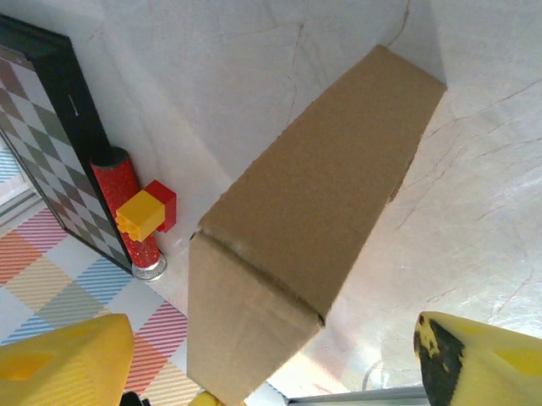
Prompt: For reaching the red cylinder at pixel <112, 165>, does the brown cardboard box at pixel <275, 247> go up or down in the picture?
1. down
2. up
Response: 2

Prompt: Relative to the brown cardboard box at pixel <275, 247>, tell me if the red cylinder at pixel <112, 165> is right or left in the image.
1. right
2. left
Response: 2

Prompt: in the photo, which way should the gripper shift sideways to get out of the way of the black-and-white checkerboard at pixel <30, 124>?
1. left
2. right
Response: 2

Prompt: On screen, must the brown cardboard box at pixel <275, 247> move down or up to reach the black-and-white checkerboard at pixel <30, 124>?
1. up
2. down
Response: 1

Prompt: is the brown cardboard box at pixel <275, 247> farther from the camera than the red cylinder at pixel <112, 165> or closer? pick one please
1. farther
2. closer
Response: 2

